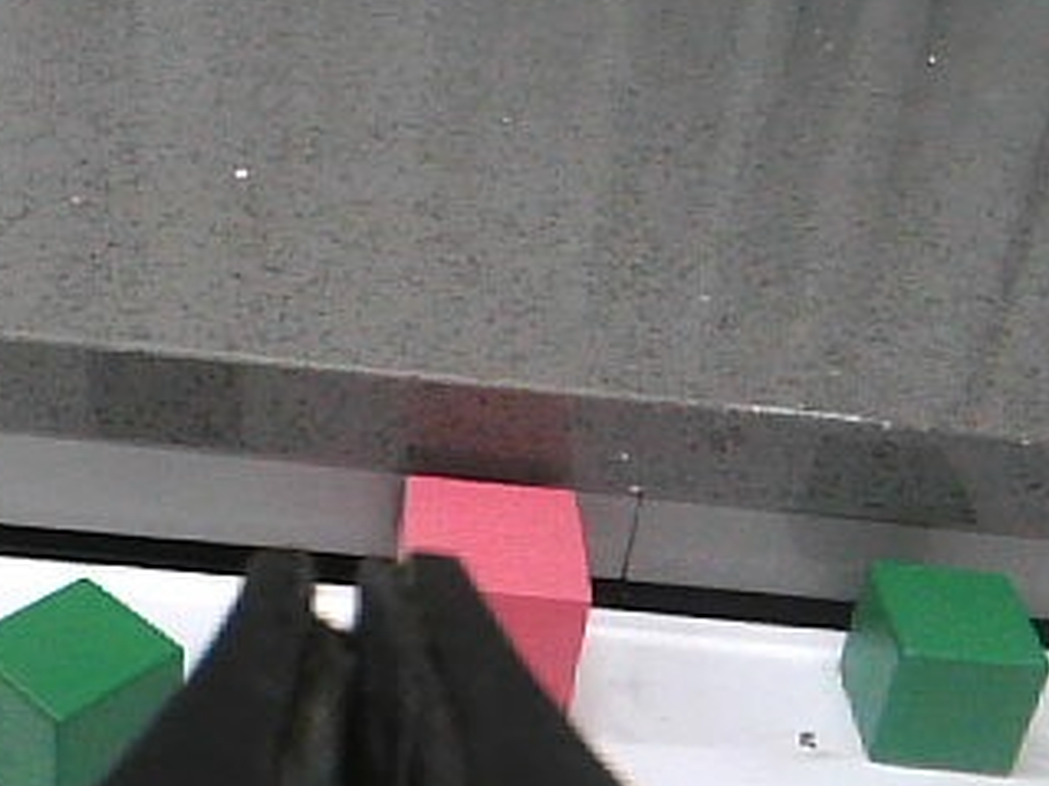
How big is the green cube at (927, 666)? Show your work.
Actual size ≈ 6.7 cm
Opposite edges: (843, 656), (1045, 680)
Apparent size = √((1045 − 843)² + (680 − 656)²) = 203 px
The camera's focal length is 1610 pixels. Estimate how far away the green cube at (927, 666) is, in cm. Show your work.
Distance = focal length × actual size ÷ apparent size = 1610 × 6.7 ÷ 203 = 53.1 cm
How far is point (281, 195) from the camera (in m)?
0.67
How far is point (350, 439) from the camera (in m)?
0.56
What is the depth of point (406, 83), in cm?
79.2
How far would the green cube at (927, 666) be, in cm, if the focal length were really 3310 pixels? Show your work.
Distance = focal length × actual size ÷ apparent size = 3310 × 6.7 ÷ 203 = 109.2 cm
